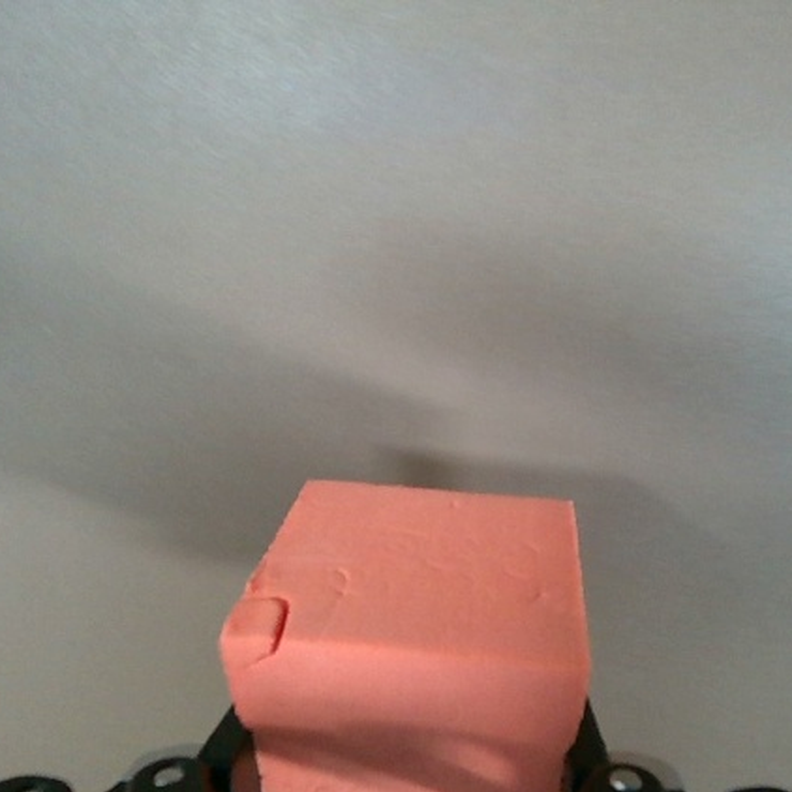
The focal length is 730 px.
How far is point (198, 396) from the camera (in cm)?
21.5
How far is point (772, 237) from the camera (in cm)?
19.8
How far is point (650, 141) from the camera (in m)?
0.190
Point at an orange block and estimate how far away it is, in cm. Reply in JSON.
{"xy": [404, 639], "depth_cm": 11.8}
